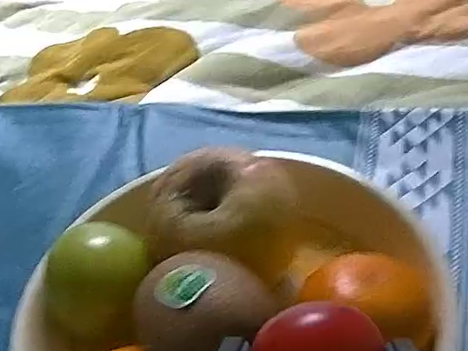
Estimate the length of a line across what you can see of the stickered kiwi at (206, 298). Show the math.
True span ~ 5.2 cm
Edge pixels: (139, 349), (247, 269)
Span in the image = sqrt((247 - 139)**2 + (349 - 269)**2) = 134 px
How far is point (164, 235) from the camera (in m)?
0.282
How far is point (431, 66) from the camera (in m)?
0.776
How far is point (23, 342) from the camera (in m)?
0.274
